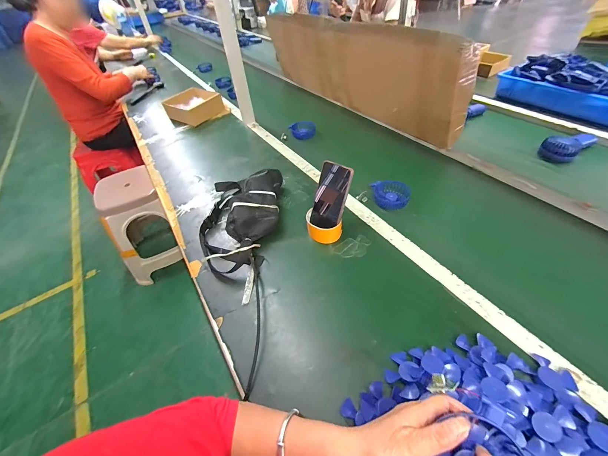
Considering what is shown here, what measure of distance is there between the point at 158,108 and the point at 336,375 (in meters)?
1.423

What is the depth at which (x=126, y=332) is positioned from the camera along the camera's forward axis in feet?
4.140

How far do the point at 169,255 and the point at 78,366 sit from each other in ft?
1.851

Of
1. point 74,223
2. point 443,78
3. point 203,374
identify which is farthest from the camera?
point 74,223

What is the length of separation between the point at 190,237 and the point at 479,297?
0.637 meters

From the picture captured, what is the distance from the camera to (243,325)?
0.514 meters

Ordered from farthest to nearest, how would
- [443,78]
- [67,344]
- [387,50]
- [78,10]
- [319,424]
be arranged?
1. [78,10]
2. [67,344]
3. [387,50]
4. [443,78]
5. [319,424]

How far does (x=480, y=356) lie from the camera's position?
1.360 ft

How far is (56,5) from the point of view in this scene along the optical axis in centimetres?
123.9

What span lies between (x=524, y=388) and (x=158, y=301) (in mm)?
1429

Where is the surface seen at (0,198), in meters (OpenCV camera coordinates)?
(-2.173, -0.213, 1.966)

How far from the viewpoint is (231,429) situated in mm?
315

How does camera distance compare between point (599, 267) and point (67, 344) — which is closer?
point (599, 267)

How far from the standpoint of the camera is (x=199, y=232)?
2.255 ft

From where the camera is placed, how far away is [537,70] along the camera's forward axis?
92.5cm

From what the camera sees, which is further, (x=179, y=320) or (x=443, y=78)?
(x=179, y=320)

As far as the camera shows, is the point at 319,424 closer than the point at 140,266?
Yes

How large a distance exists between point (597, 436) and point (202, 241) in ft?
2.328

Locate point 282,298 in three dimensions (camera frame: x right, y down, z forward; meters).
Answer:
(-0.043, 0.142, 0.552)

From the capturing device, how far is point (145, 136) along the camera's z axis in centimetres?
110.4

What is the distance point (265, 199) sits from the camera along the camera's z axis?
2.186ft

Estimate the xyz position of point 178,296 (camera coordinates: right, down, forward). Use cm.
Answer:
(-63.0, 34.3, 137.2)

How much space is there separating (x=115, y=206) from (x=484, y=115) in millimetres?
1530
